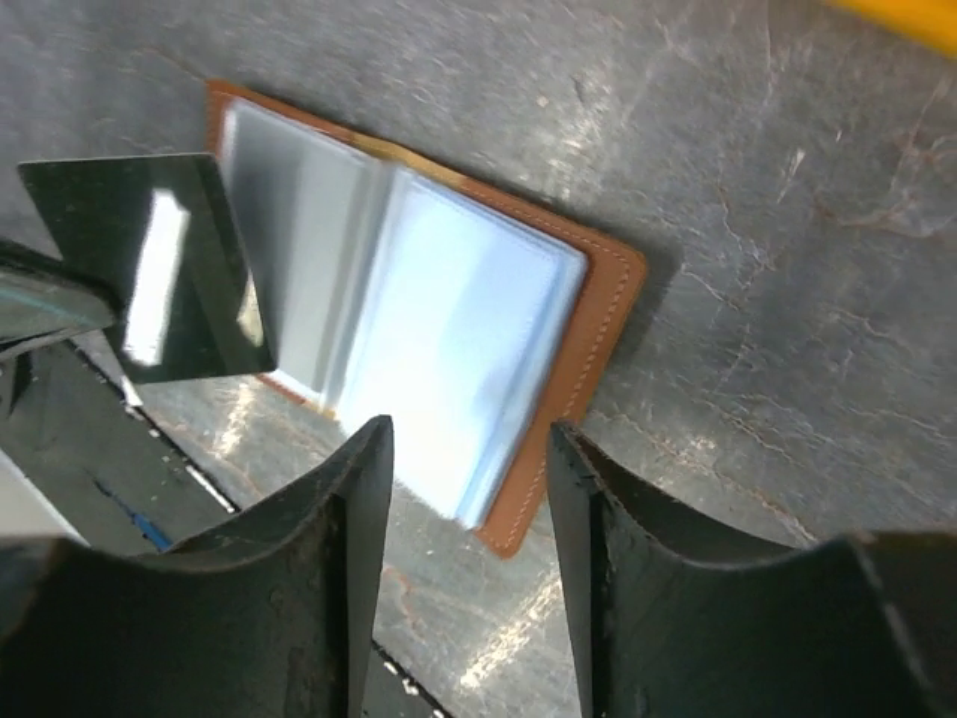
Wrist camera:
Question: Are my fingertips within 3 cm of the card holder near 407,228? Write 1 for yes and 0 for no.
Answer: 0

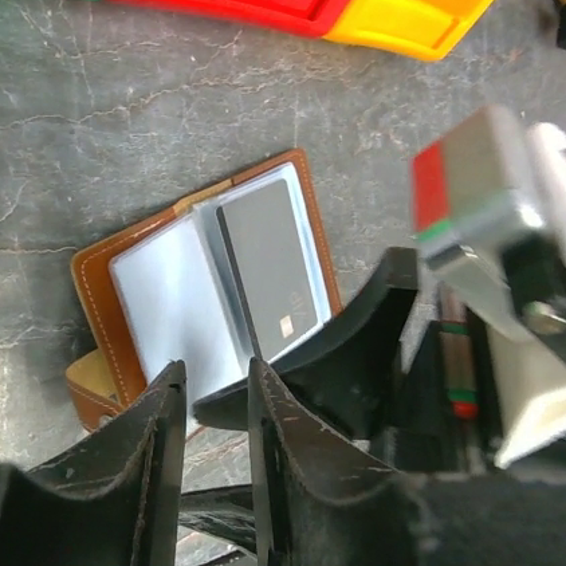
Question: Are my fingertips within 40 cm of the yellow bin near 419,22? Write 1 for yes and 0 for no.
Answer: 1

